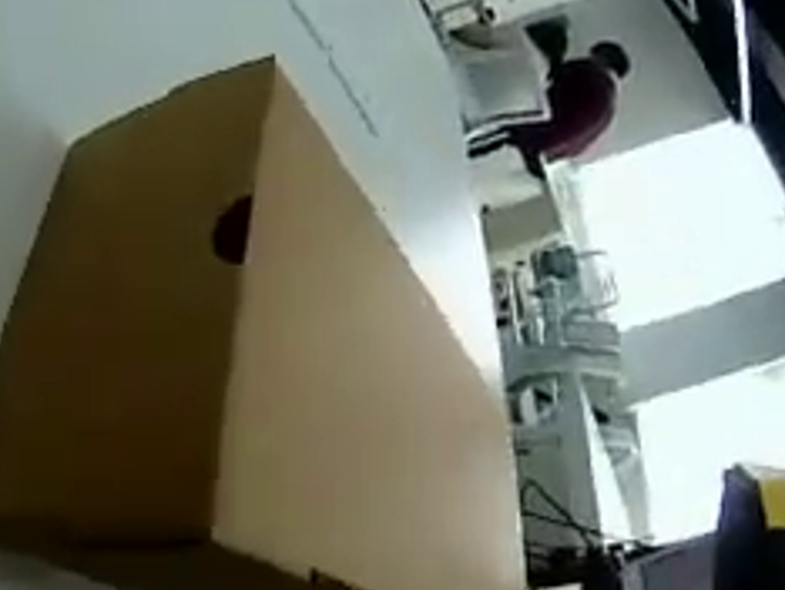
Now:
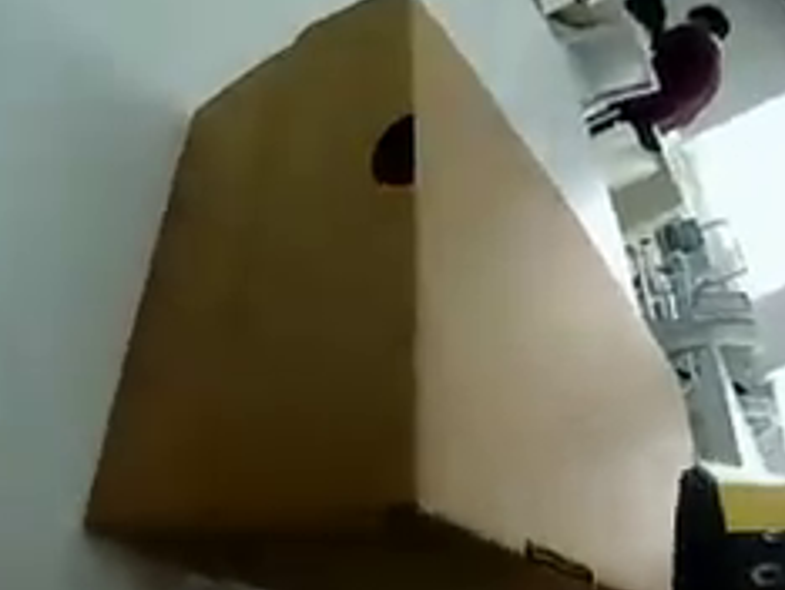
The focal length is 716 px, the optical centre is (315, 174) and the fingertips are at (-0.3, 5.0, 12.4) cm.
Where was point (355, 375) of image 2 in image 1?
[175, 417]
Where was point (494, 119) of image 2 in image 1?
[337, 184]
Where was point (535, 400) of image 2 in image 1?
[335, 448]
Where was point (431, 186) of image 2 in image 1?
[259, 263]
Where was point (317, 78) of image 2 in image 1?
[173, 146]
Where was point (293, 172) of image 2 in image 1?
[143, 228]
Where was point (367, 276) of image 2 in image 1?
[194, 335]
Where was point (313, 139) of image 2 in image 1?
[164, 201]
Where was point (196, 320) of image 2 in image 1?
[51, 343]
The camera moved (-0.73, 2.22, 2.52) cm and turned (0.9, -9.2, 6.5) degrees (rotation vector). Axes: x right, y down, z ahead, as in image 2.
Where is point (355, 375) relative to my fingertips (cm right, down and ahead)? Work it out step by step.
Same point in image 1: (175, 417)
Lens distortion: too large to triangulate
Depth by eye ≈ 12.9 cm
Right of the camera = (x - centre x) * depth / focal length = (355 - 315) * 12.9 / 716 = 0.7 cm
Down from the camera = (y - centre y) * depth / focal length = (375 - 174) * 12.9 / 716 = 3.6 cm
From the fingertips = (right, down, depth) - fingertips = (0.7, 3.6, 12.9) - (-0.3, 5.0, 12.4) = (1.0, -1.4, 0.5) cm
Would the fingertips close on that exact spot? maybe
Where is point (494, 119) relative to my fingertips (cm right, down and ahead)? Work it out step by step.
Same point in image 1: (337, 184)
Lens distortion: small
Without the rotation = (337, 184) rotated by (-0.9, 9.2, -6.5) degrees = (455, 186)
Shift in y = 186 - 119 = 67 px
Pixels from centre = 186 - 174 = 12 px
Depth = (focal length * move down - pixels from centre * move ahead) / shift = (716 * 2.22 - 12 * 2.52) / 67 = (1589.52 - 30.24) / 67 = 1559.28 / 67 = 23.3 cm
Right of the camera ≈ 6.0 cm
Down from the camera ≈ -1.8 cm
From the fingertips = (right, down, depth) - fingertips = (6.0, -1.8, 23.3) - (-0.3, 5.0, 12.4) = (6.3, -6.8, 10.9) cm
Would the fingertips close on that exact spot? no
